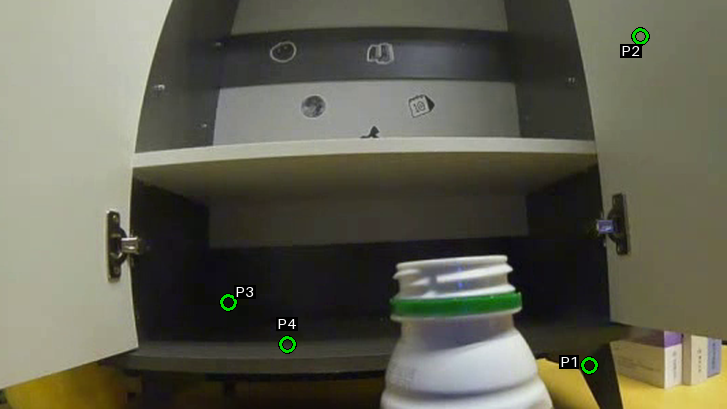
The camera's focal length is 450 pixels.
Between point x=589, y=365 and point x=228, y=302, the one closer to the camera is point x=589, y=365.
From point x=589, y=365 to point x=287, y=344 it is thirty-three centimetres.
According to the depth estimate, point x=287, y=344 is forty-six centimetres from the camera.
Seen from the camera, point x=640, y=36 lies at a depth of thirty-two centimetres.
